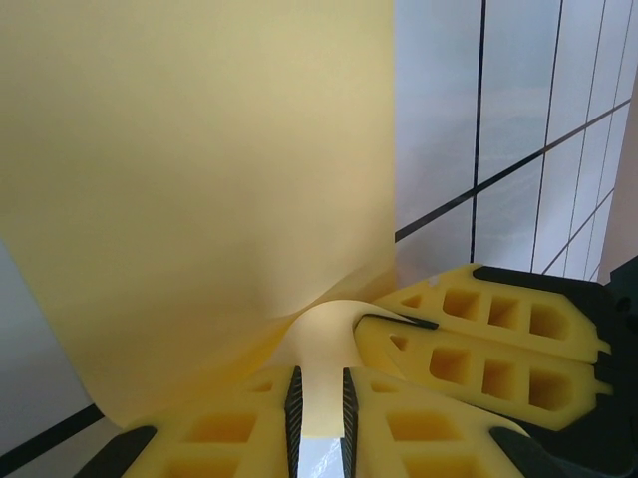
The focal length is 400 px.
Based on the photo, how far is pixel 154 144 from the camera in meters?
0.073

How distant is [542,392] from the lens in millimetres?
107

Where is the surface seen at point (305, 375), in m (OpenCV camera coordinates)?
(-0.003, 0.036, 0.104)

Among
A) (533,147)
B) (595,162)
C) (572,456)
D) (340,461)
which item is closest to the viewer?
(572,456)

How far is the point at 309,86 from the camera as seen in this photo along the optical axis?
97mm

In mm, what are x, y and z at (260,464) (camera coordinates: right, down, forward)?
(-8, 31, 54)

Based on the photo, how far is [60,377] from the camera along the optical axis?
6.9 cm

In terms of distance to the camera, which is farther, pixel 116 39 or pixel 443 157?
pixel 443 157

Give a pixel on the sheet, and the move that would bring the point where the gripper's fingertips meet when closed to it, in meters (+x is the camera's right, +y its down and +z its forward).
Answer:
(199, 170), offset (-0.025, -0.049, -0.013)

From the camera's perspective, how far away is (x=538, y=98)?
0.710 ft

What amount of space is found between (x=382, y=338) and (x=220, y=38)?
0.086 metres

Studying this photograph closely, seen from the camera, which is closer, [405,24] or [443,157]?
[405,24]

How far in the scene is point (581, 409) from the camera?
0.312ft

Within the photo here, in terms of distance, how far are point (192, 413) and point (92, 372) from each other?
0.071ft

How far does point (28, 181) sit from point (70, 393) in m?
0.038

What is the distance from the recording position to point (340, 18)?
0.327 ft

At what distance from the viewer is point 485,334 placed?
112 millimetres

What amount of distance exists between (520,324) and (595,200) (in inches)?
14.56
